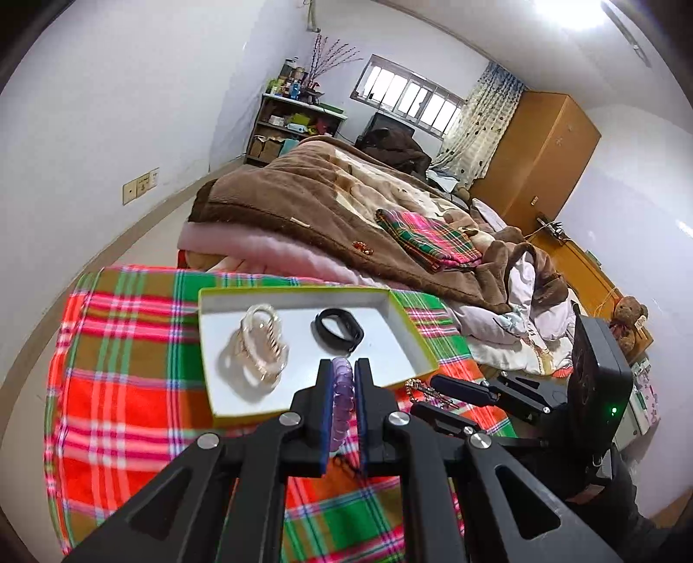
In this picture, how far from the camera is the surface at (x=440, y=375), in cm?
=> 21.1
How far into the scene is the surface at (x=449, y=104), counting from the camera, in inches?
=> 78.0
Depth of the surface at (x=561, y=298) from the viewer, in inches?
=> 37.5
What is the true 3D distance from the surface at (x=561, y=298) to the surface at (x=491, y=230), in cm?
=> 75.7
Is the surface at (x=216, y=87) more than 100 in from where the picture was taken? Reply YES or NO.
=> NO
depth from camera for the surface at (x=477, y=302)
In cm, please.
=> 66.1
